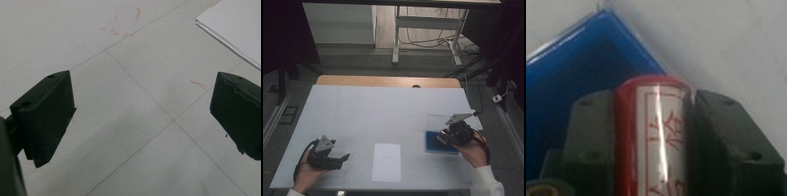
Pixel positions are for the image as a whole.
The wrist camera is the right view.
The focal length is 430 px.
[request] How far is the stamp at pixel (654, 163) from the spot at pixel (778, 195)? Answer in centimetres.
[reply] 2.5
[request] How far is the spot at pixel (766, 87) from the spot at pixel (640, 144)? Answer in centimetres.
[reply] 11.8
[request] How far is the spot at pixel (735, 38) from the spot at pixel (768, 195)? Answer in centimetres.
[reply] 13.2
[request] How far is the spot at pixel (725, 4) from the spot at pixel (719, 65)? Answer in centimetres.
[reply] 3.1
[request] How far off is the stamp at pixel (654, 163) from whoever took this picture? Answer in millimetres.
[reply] 88
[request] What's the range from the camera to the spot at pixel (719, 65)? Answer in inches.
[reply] 7.6
